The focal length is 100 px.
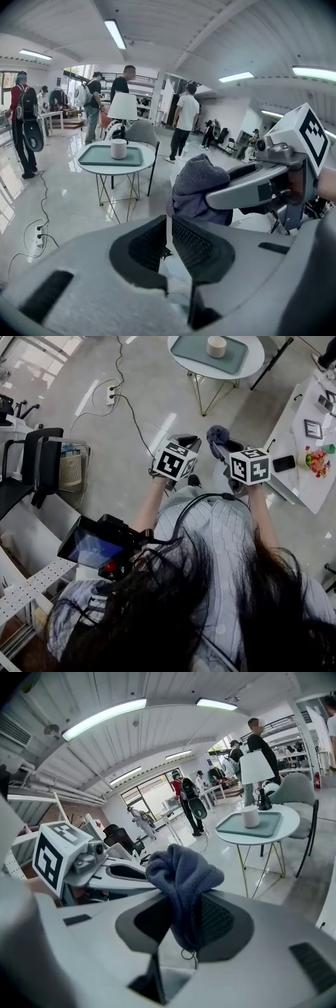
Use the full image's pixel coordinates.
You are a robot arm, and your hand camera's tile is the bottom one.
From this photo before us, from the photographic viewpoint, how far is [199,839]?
6.621 feet

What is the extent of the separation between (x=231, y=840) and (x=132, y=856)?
4.810ft

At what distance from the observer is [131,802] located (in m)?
4.560

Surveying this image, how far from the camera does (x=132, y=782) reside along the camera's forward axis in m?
4.235

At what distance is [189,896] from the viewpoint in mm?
84

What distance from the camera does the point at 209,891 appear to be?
0.082 metres

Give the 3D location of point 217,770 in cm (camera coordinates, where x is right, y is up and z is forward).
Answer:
(240.1, 355.5, 400.1)

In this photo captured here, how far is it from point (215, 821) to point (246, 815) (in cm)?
211.8

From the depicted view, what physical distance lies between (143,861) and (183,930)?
2299 millimetres

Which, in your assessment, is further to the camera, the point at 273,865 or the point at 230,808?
the point at 230,808

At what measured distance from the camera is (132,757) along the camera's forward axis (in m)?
2.589

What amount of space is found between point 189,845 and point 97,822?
2.133 m

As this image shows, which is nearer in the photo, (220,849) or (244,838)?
(244,838)

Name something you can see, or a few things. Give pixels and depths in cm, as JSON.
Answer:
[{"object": "blue-grey cloth", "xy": [180, 872], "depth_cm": 9.3}]

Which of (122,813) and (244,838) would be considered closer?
(244,838)

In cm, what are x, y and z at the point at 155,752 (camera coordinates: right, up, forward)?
(-52.4, 289.1, 267.5)

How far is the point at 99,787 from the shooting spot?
10.164 ft

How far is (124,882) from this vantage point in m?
0.120
